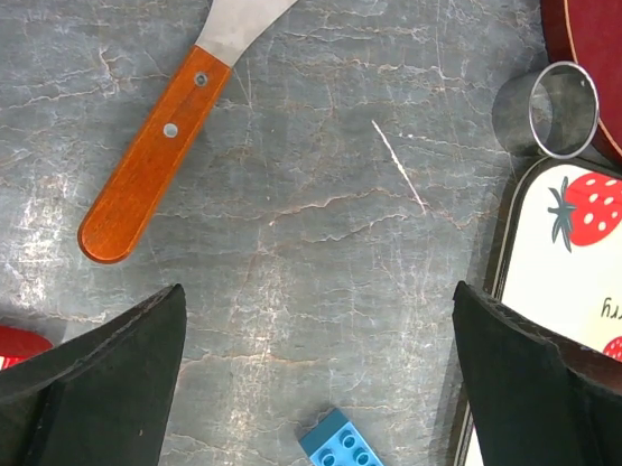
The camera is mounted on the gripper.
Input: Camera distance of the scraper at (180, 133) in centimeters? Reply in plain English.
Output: The distance between the lens and the scraper at (180, 133) is 23.9 centimetres.
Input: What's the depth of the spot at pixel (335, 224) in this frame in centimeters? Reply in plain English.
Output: By my estimate, the spot at pixel (335, 224) is 29.1 centimetres from the camera.
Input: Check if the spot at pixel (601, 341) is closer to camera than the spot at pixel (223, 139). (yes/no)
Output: no
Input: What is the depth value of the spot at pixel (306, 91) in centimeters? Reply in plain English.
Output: The camera sees the spot at pixel (306, 91) at a depth of 27.6 centimetres.
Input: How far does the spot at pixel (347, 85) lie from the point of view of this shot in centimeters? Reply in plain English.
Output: The distance from the camera to the spot at pixel (347, 85) is 28.4 centimetres.
